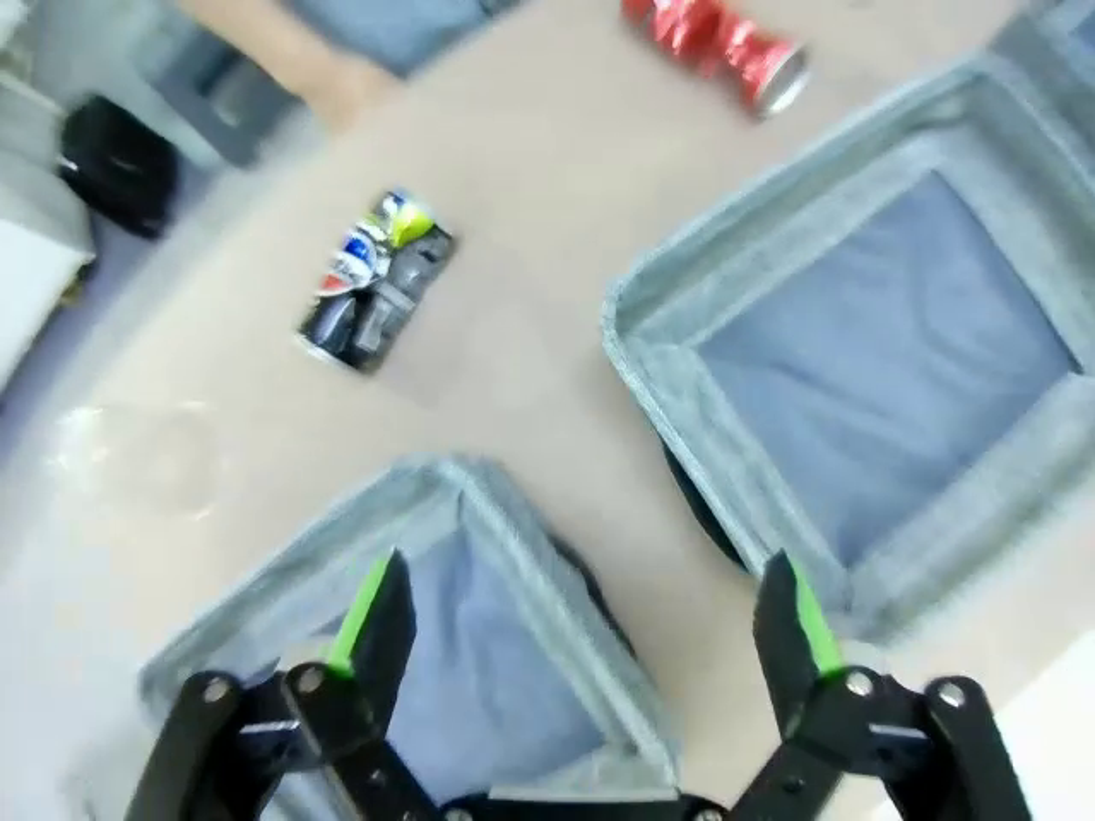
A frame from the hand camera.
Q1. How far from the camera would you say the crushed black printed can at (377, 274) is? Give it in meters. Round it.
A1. Roughly 0.35 m from the viewpoint.

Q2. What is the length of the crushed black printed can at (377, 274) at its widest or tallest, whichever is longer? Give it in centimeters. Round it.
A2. Looks like 10 cm.

